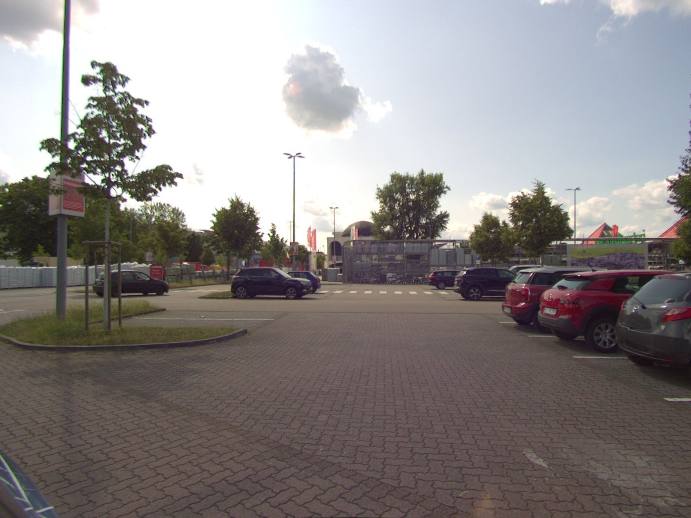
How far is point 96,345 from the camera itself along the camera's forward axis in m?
9.06

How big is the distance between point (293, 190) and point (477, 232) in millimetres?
17860

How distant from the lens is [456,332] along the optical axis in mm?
10442

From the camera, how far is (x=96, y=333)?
29.0ft

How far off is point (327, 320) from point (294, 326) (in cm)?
176

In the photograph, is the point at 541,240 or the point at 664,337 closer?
the point at 664,337

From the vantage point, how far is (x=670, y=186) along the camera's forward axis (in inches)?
478

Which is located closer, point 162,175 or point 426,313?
point 162,175

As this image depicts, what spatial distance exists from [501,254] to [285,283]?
20.0 metres

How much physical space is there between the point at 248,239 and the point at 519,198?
1538 cm

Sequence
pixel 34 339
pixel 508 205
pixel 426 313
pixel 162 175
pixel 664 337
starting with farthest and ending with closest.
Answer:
pixel 508 205 > pixel 426 313 > pixel 162 175 > pixel 34 339 > pixel 664 337

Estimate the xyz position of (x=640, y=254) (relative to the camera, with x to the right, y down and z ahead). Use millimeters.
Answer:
(31010, -487, 44804)

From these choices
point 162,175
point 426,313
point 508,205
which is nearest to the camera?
point 162,175

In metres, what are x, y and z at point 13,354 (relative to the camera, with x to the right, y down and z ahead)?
(-5.86, 1.64, 7.70)

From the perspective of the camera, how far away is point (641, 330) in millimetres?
6007

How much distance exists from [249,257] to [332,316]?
4285 centimetres

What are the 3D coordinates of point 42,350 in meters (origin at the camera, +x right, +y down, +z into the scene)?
(-5.51, 1.62, 7.93)

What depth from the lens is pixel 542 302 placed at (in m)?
9.01

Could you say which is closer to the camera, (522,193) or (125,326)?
(125,326)

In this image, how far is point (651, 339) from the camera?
228 inches

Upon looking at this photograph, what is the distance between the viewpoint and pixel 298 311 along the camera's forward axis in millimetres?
15823

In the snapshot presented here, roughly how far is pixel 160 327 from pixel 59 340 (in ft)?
9.19

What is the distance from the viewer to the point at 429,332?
10.6 metres
